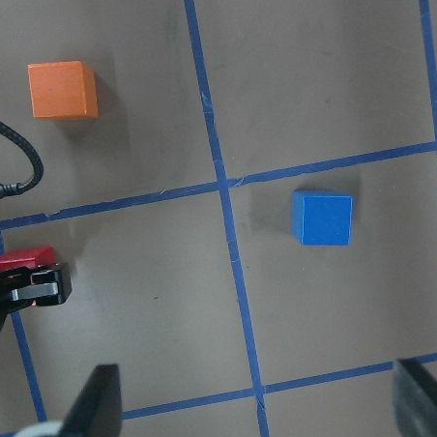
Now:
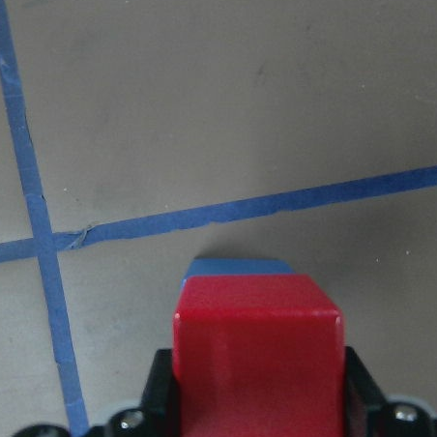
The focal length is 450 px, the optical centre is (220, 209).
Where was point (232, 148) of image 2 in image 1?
[313, 138]
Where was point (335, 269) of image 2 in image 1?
[359, 195]
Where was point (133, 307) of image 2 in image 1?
[265, 214]
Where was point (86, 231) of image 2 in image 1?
[243, 178]
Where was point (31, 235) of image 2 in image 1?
[216, 180]
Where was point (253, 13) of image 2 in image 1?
[325, 73]
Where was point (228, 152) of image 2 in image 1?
[311, 139]
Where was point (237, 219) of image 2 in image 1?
[314, 172]
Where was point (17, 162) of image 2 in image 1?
[210, 145]
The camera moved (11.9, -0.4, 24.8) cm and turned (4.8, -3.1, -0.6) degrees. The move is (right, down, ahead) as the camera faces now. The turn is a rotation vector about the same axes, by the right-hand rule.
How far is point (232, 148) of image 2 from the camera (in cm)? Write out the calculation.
In image 1: (313, 138)
Lens distortion: small
Corrected for the turn = (313, 138) rotated by (-4.8, 3.1, 0.6) degrees = (338, 177)
Parallax in x = 338 - 232 = 106 px
Pixels from centre = 338 - 220 = 118 px
Depth = (focal length × move right - pixels from centre × move ahead) / parallax = (450 × 11.9 - 118 × 24.8) / 106 = (5355 - 2926.4) / 106 = 2428.6 / 106 = 22.9 cm
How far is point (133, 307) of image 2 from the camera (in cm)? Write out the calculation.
In image 1: (265, 214)
Lens distortion: small
Corrected for the turn = (265, 214) rotated by (-4.8, 3.1, 0.6) degrees = (290, 253)
Parallax in x = 290 - 133 = 157 px
Pixels from centre = 290 - 220 = 70 px
Depth = (focal length × move right - pixels from centre × move ahead) / parallax = (450 × 11.9 - 70 × 24.8) / 157 = (5355 - 1736) / 157 = 3619 / 157 = 23.1 cm
